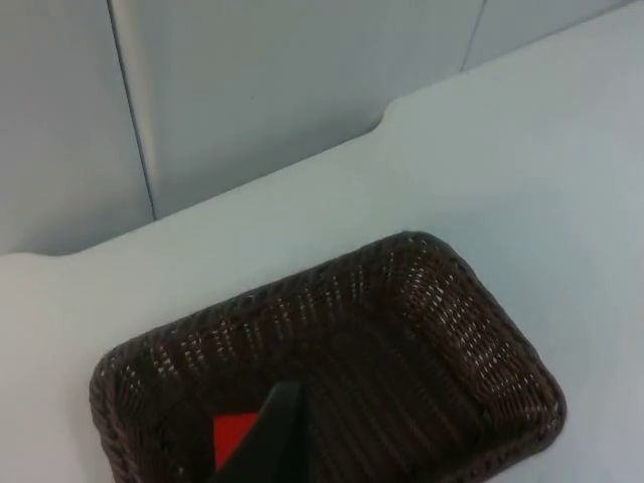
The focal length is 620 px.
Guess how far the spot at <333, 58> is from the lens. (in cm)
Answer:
approximately 59.1 cm
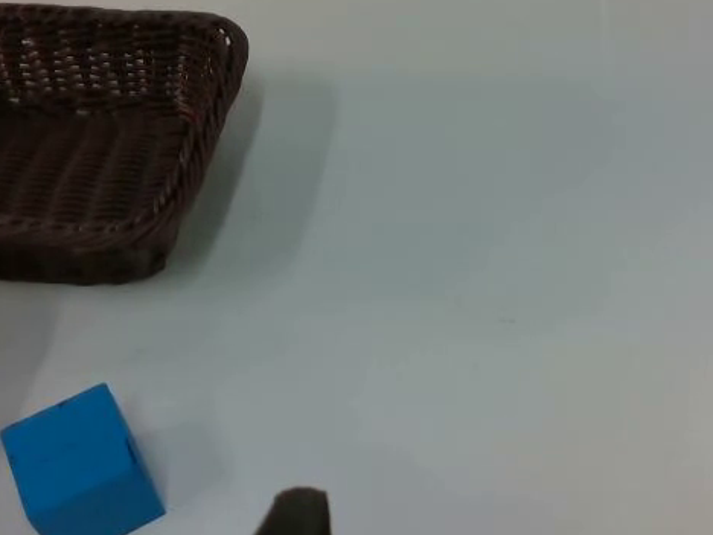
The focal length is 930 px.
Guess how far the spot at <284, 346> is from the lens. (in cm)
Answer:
approximately 48.5 cm
